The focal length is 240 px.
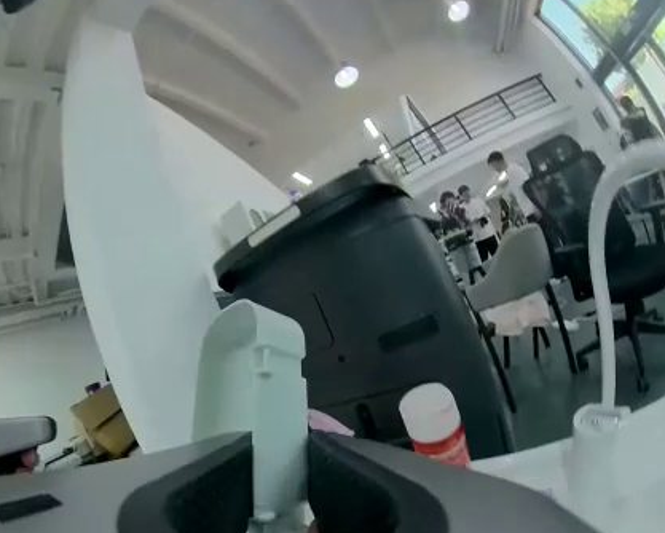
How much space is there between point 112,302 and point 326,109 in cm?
622.5

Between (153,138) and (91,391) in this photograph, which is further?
(91,391)

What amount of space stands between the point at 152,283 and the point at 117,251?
10.2 cm

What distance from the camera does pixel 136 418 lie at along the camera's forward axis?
337 mm

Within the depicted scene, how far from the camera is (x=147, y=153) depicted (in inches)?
21.07

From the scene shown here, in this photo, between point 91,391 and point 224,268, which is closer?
point 224,268

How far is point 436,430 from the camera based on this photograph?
0.197 m

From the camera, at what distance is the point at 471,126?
4.847 metres

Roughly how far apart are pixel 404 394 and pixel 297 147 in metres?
6.396

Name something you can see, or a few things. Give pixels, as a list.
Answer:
- pale mint-green plastic container (251, 382)

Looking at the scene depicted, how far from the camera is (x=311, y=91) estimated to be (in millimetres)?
5083

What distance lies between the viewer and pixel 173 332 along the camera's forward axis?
0.400 m

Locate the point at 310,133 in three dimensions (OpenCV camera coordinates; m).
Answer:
(-0.452, -3.235, 5.647)

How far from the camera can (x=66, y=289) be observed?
193.7 cm

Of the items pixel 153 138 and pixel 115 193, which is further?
pixel 153 138

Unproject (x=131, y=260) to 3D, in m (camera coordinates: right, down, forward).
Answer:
(-0.406, -0.028, 0.395)

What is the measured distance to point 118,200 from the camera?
421 millimetres

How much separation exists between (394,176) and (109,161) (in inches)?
25.90
